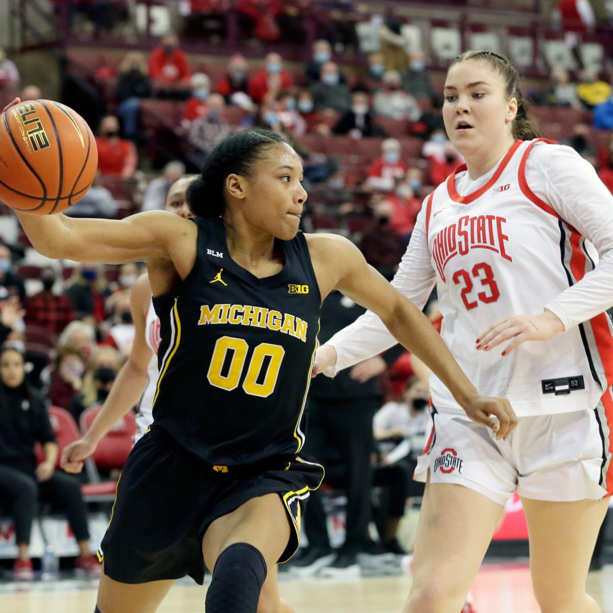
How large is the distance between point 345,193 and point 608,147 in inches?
148

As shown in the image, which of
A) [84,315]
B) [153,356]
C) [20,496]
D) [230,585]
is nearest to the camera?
[230,585]

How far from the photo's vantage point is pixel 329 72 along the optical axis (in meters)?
17.1

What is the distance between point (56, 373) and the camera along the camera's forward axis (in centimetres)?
916

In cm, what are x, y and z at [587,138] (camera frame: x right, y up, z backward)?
(468, 279, -1728)

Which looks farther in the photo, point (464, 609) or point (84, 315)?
point (84, 315)

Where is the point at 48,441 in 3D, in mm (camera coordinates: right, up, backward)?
(-1917, -1005, -7719)

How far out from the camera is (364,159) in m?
16.1

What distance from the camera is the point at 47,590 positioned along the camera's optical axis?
675 centimetres

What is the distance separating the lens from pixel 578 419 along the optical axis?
3.38 metres

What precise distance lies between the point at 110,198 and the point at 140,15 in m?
5.89

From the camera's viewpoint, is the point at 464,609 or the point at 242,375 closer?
the point at 242,375

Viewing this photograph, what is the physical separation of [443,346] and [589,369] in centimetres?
48

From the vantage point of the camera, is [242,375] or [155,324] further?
[155,324]

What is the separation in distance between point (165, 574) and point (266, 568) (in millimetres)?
424

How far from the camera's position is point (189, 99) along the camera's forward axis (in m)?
15.4

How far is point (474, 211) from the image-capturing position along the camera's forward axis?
3.53 m

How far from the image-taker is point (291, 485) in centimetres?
314

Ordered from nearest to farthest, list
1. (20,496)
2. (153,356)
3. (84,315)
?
(153,356) < (20,496) < (84,315)

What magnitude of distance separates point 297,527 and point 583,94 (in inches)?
696

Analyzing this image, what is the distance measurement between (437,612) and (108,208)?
9.95 metres

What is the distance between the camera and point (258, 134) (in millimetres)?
3271

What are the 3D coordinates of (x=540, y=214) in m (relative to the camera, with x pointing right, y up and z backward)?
(0.77, 0.30, -3.43)
